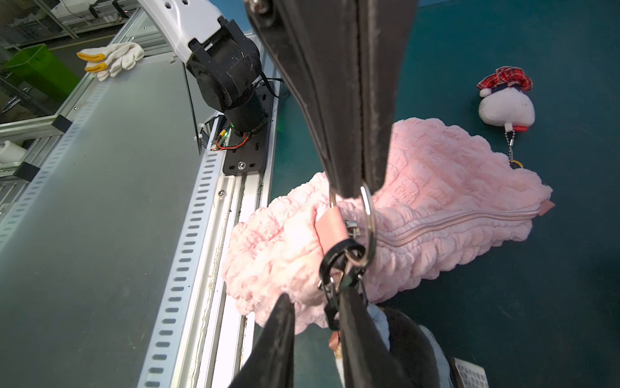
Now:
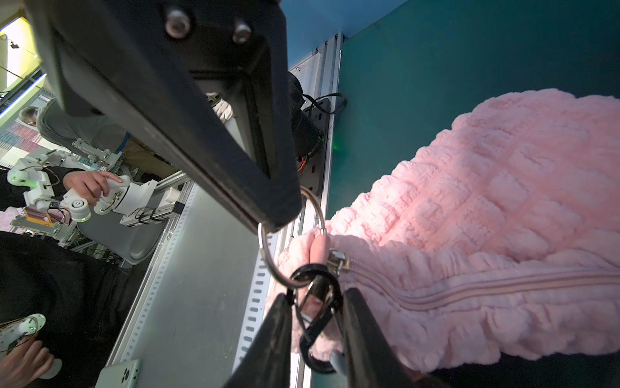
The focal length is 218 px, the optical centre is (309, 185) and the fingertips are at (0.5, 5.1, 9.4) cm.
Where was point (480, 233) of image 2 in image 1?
[404, 200]
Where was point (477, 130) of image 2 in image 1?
[400, 135]
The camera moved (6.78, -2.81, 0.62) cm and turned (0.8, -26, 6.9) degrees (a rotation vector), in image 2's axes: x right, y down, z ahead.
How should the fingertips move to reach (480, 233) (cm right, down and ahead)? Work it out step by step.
Same point in image 1: (404, 200)
Lens distortion: small
Without the rotation = (404, 200) rotated by (-0.8, 26, -6.9) degrees = (567, 186)
Shift in x = 567 - 480 = 87 px
Pixels from centre = 567 - 309 = 258 px
Depth = (focal length * move right - pixels from centre * move ahead) / shift = (218 * 6.78 - 258 * 0.62) / 87 = (1478.04 - 159.96) / 87 = 1318.08 / 87 = 15.2 cm
Right of the camera: about 12.0 cm
Down from the camera: about 3.1 cm
Offset = (right, down, depth) - fingertips = (12.0, 3.1, 15.2) - (0.5, 5.1, 9.4) = (11.5, -2.0, 5.8) cm
Between the fingers? no
